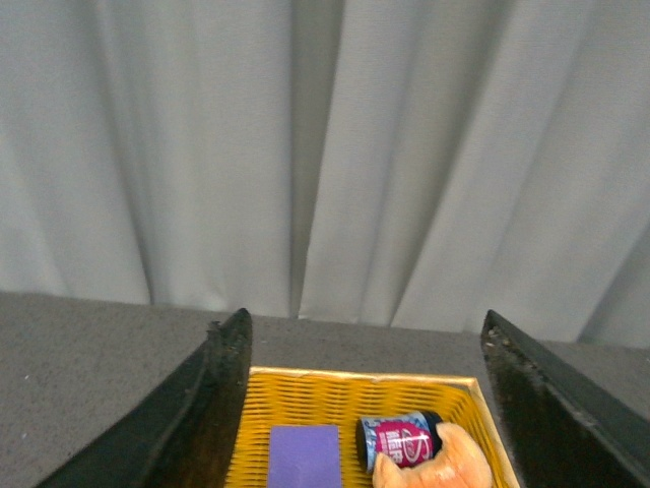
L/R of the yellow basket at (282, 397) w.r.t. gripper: Left.
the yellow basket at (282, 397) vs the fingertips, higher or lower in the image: Lower.
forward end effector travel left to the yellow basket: 19.6 cm.
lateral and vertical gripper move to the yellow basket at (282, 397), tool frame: 5.1 cm to the left, then 26.0 cm down.
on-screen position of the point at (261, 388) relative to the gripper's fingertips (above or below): Below.
